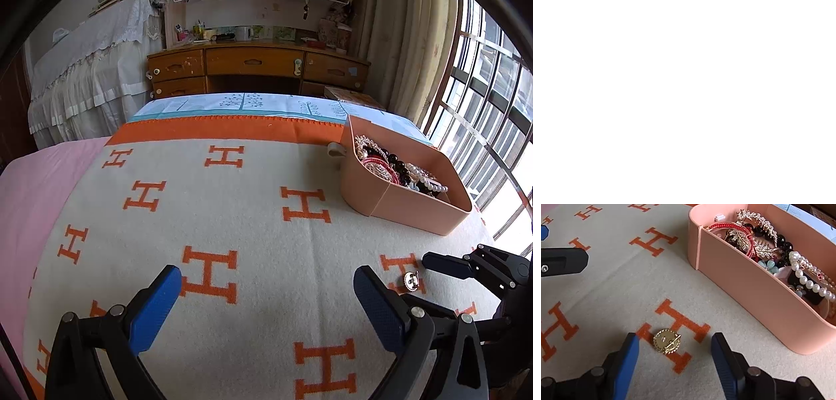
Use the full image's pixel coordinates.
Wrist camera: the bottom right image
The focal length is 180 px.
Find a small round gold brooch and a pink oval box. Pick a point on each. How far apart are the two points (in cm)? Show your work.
Small round gold brooch: pixel (666, 342), depth ≈ 12.4 cm
Pink oval box: pixel (747, 293), depth ≈ 13.3 cm
Gap across the image ≈ 7.2 cm
Depth gap = 13.3 - 12.4 = 0.9 cm
Straight-line distance = √(gap across the image² + depth gap²) = √(7.2² + 0.9²) = 7.3 cm
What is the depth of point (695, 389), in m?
0.106
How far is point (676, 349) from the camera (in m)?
0.122
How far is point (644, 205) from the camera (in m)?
0.277
